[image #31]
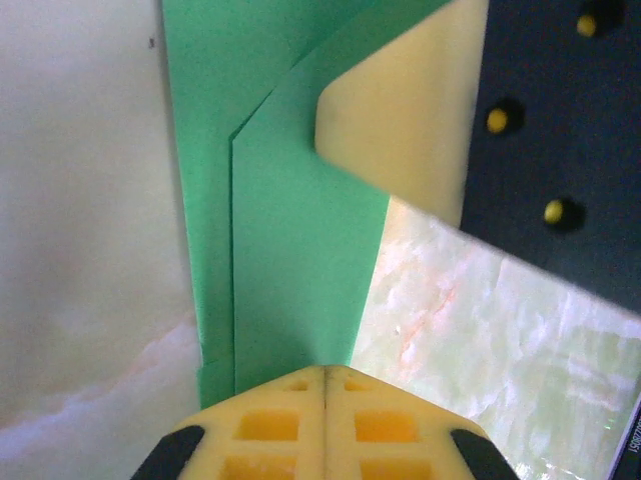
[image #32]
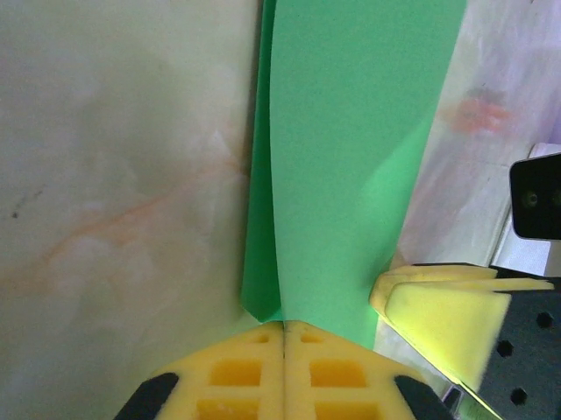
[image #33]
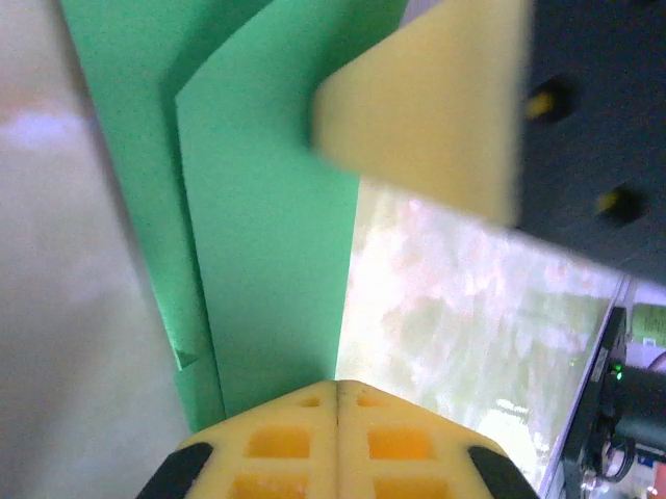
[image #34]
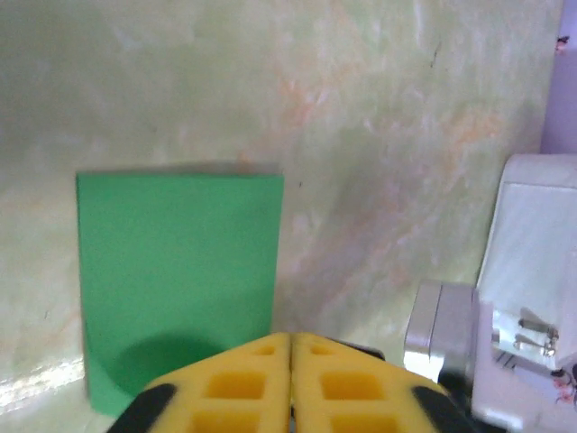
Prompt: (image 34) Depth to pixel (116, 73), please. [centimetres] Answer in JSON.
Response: {"value_cm": 13.6}

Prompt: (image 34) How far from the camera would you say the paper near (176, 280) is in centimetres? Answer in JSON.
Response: {"value_cm": 16.7}

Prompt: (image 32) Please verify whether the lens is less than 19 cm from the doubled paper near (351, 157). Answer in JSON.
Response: {"value": true}

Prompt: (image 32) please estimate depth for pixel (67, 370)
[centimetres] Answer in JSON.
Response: {"value_cm": 6.2}

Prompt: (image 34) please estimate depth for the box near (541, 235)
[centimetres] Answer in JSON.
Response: {"value_cm": 40.4}

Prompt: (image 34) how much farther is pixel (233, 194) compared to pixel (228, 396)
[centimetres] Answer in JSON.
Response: {"value_cm": 10.9}

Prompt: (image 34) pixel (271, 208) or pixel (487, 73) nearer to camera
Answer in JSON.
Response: {"value": "pixel (271, 208)"}

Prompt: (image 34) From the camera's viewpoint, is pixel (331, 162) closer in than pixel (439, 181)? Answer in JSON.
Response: {"value": true}

